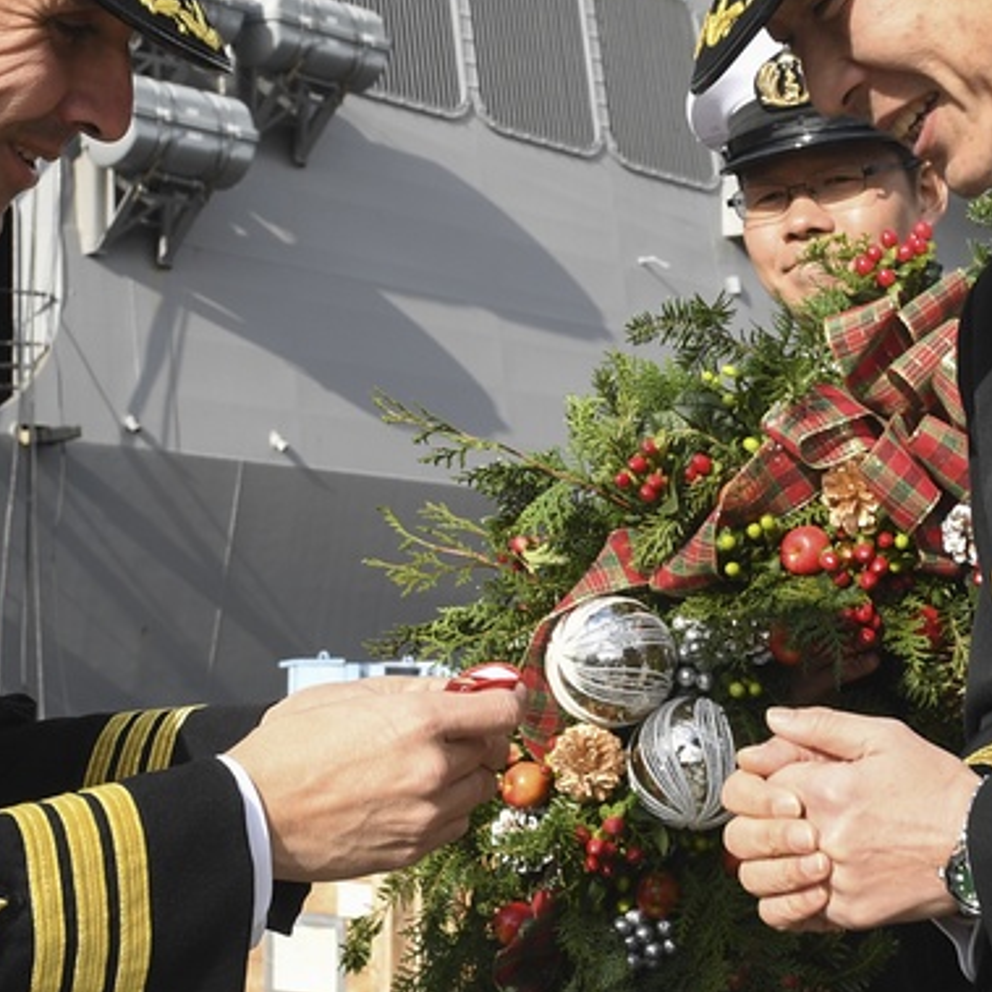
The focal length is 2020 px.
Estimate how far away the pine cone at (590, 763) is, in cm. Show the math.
Endpoints: (544, 762), (626, 762)
Actual size: about 8.0 cm
Size in pixels = 626 - 544 = 82 px
Depth = focal length * actual size / size in pixels = 2020 * 8.0 / 82 = 197.1 cm
